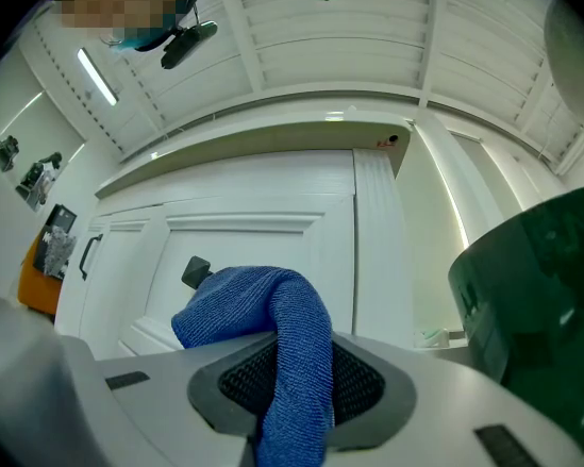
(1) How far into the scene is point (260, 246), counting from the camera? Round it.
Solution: 0.16 meters
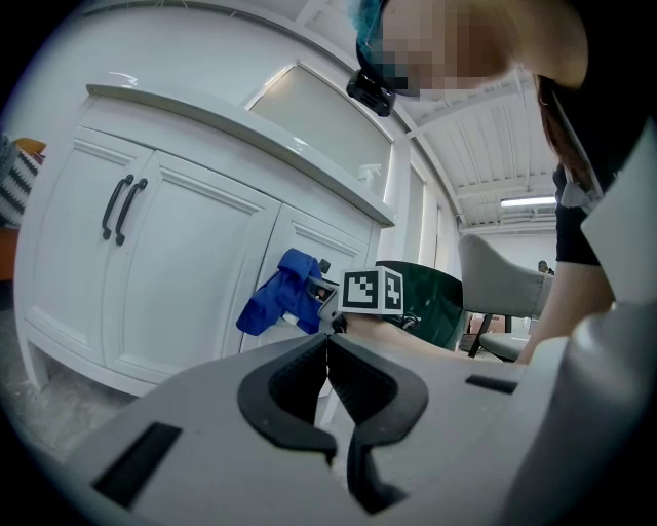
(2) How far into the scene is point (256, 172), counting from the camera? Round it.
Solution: 0.29 meters
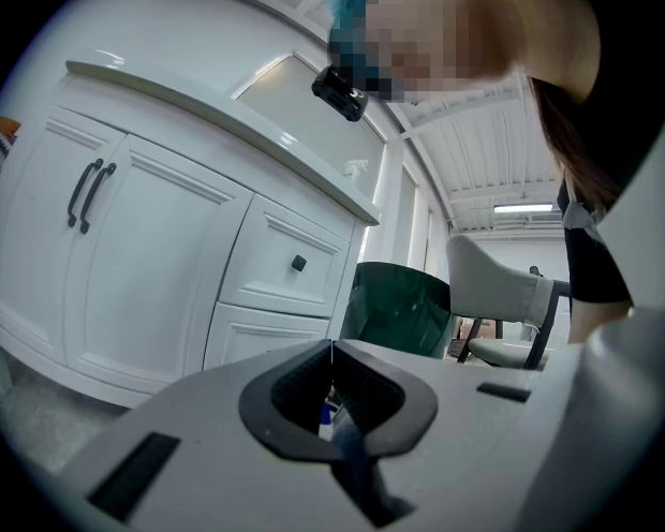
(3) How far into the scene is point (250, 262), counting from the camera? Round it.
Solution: 0.30 meters
